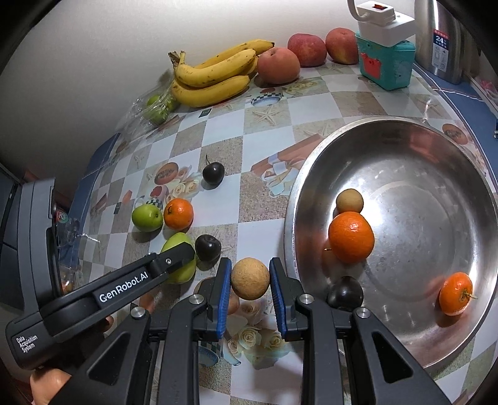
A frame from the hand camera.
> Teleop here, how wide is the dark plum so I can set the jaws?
2.6 cm.
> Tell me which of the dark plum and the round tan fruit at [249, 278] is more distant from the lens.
The dark plum.
